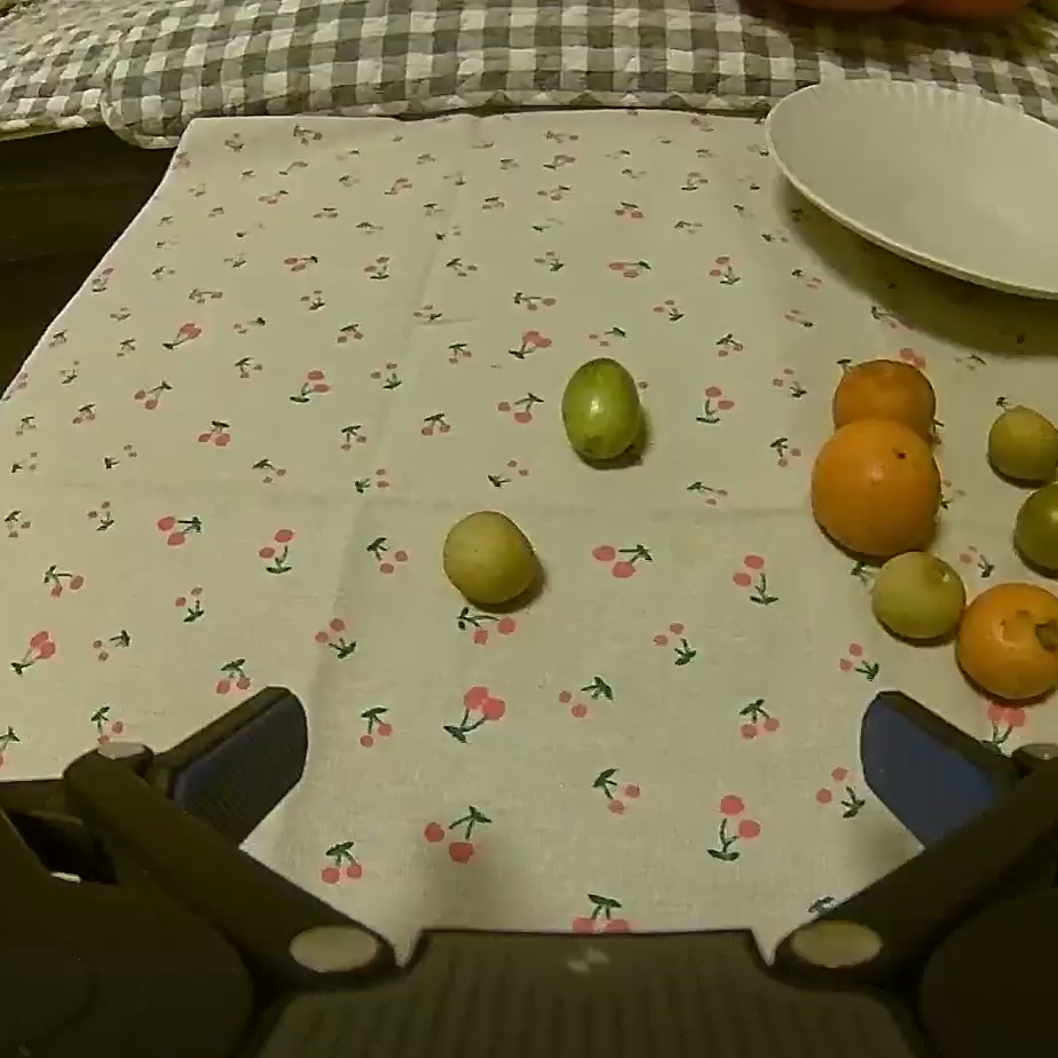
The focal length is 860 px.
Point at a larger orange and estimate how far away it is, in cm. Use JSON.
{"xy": [871, 474], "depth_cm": 24.4}
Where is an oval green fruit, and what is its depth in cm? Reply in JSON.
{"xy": [605, 417], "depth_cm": 27.9}
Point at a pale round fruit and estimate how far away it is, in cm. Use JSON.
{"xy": [916, 593], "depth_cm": 23.0}
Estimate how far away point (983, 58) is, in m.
0.462
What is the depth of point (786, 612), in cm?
24.9
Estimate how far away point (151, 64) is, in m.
0.454
